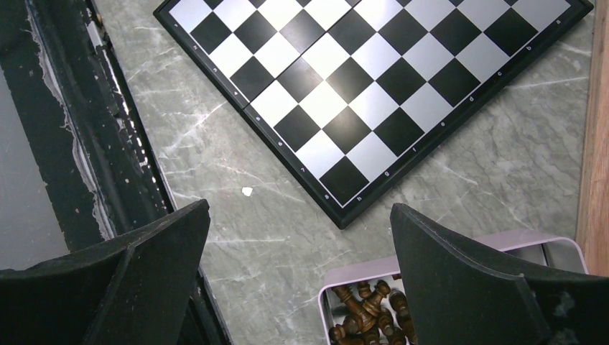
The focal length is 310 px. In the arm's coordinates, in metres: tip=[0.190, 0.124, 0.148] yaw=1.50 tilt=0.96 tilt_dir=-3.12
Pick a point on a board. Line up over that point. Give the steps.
Board: at (354, 78)
Going straight down, the gripper lands at: (324, 203)
Gap right in the picture ≈ 0.028 m
Gap up in the picture ≈ 0.110 m
Picture right, in the arm's axes = (cos(yaw), sin(yaw)) = (cos(1.50), sin(1.50)) = (0.071, 0.997)
Picture up, in the arm's axes = (-sin(yaw), cos(yaw)) = (-0.997, 0.071)
Move = gap right · picture right + gap up · picture up = 0.028 · (0.071, 0.997) + 0.110 · (-0.997, 0.071) = (-0.108, 0.036) m
Target = tip + move = (0.190, 0.124) + (-0.108, 0.036) = (0.082, 0.160) m
Length of the move = √((-0.108)² + 0.036²) = 0.114 m
Lined up before moving (within 0.02 m)? 0.114 ≥ 0.02, so no
